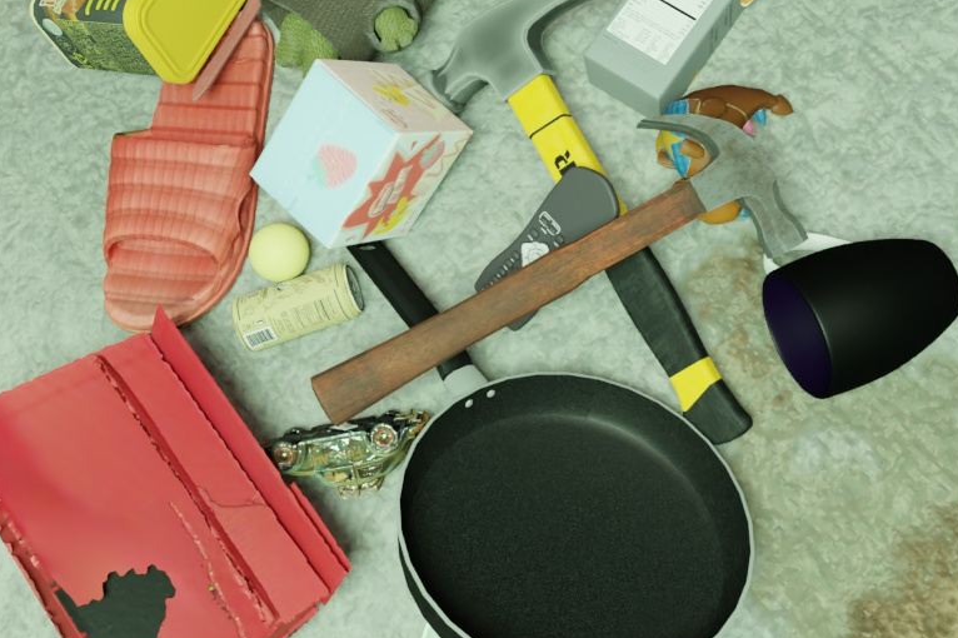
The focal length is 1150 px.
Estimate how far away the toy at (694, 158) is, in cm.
76.1
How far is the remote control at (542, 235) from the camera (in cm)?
73.8
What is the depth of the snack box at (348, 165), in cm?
74.4
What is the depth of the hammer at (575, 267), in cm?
67.9
